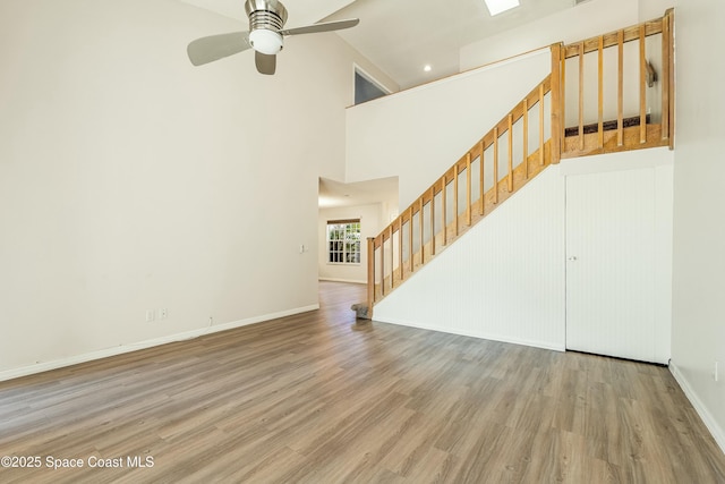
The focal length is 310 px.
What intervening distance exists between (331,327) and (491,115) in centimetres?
370

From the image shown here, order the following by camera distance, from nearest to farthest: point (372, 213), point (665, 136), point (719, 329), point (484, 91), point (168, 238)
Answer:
point (719, 329)
point (665, 136)
point (168, 238)
point (484, 91)
point (372, 213)

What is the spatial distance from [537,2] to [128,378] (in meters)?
7.23

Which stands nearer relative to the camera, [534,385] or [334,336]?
[534,385]

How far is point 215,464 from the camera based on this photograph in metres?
1.55

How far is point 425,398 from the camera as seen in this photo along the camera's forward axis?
87.3 inches

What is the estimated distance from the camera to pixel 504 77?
4.29 m

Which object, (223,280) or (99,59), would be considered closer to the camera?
(99,59)

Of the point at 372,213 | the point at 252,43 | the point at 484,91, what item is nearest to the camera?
the point at 252,43

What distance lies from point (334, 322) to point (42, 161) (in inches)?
137

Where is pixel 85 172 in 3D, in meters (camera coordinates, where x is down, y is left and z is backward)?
(-0.67, 2.67, -3.00)

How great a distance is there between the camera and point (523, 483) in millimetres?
1416

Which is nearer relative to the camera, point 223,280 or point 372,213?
point 223,280

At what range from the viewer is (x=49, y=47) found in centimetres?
281

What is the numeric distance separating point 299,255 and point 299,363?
2.36m

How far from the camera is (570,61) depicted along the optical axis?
4.01 m

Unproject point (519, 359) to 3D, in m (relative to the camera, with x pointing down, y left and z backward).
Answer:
(1.12, -1.49, -2.96)

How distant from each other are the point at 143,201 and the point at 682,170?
4995 mm

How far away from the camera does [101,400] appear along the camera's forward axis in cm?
224

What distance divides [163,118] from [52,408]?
2881 mm

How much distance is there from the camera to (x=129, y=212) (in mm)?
3273

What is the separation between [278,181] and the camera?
4691 millimetres

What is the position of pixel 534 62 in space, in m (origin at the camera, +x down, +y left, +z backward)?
(-2.36, -2.26, -4.10)
